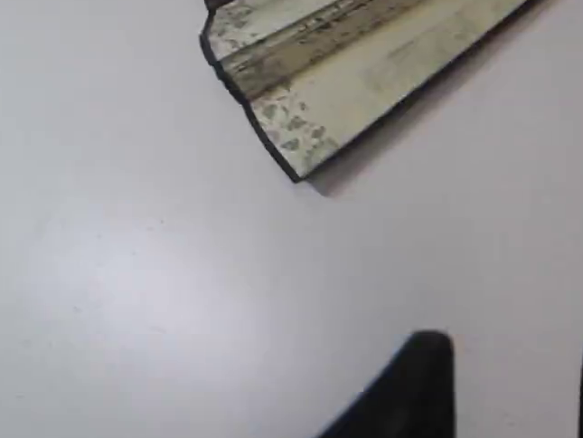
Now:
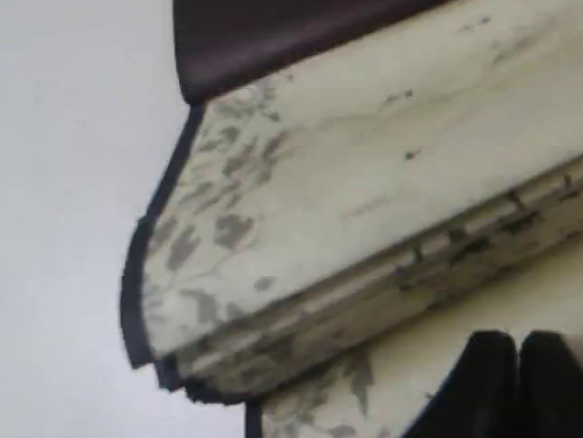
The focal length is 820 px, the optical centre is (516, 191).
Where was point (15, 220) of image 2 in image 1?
[125, 63]
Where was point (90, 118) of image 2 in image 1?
[156, 21]
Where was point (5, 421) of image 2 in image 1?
[134, 133]
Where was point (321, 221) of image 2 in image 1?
[270, 22]
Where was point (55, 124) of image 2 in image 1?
[139, 26]
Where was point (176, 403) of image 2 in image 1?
[210, 113]
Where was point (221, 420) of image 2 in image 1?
[230, 115]
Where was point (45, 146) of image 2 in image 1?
[135, 34]
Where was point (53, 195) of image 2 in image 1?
[143, 51]
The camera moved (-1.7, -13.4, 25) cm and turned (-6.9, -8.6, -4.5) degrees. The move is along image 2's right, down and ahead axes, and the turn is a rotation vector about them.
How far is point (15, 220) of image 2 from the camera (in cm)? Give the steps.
In image 1: (125, 63)
Lens distortion: too large to triangulate
Depth ≈ 17.8 cm
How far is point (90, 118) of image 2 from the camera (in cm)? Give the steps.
In image 1: (156, 21)
Lens distortion: small
Without the rotation = (156, 21) rotated by (6.9, 8.6, 4.5) degrees = (303, -96)
Shift in y = -96 − 118 = -214 px
Pixels from centre = -96 − 191 = -287 px
Depth = (focal length × move down − pixels from centre × move ahead) / shift = (820 × (-13.4) − (-287) × 25) / (-214) = (-10988 − (-7175)) / (-214) = -3813 / (-214) = 17.8 cm
